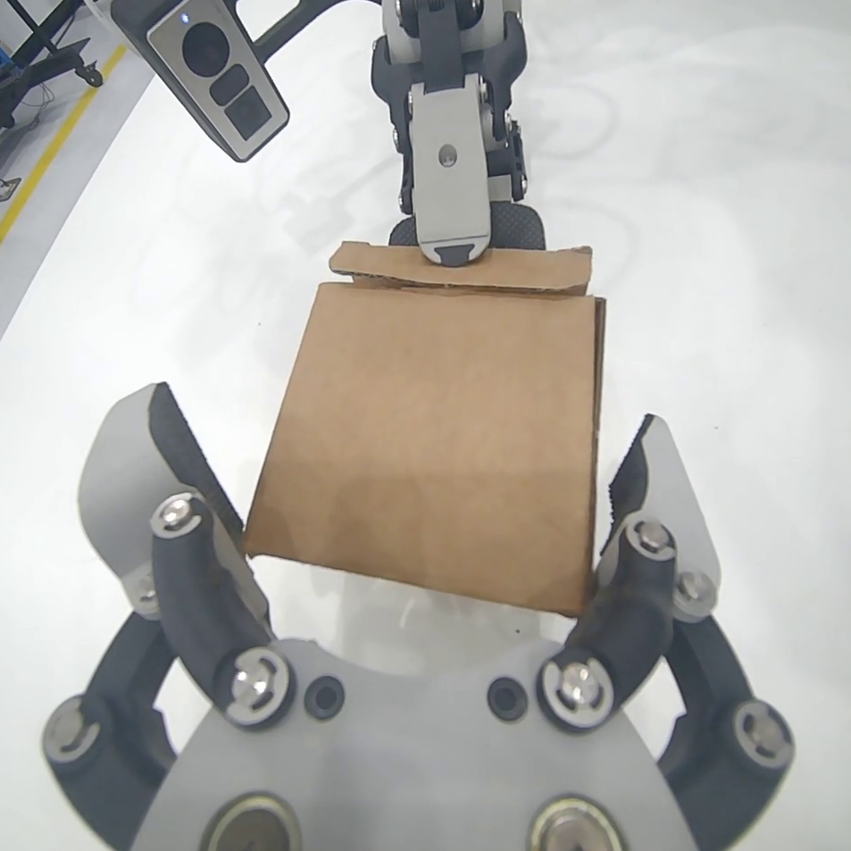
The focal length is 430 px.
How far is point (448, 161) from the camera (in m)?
0.12
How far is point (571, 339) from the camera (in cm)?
11.2
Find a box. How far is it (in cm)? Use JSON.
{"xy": [433, 450], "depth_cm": 10.3}
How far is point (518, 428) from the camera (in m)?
0.10
